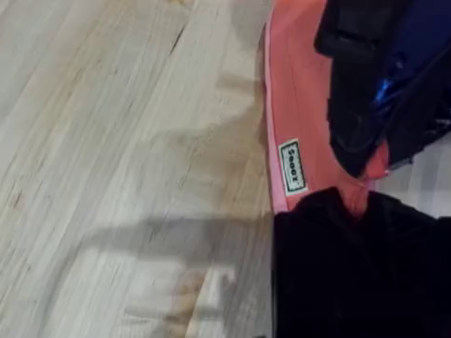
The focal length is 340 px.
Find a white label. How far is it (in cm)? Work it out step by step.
Location: (290, 166)
Opposite edges: (286, 142), (296, 192)
Apparent size = sqrt((296 - 286)**2 + (192 - 142)**2) = 51 px
Physical size ~ 3.2 cm
Distance from the camera = focal length * physical size / apparent size = 340 * 3.2 / 51 = 21.3 cm
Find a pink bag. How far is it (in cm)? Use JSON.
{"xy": [295, 122], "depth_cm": 20.9}
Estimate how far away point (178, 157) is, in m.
0.27
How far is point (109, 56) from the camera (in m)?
0.28
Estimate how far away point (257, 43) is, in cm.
30.6
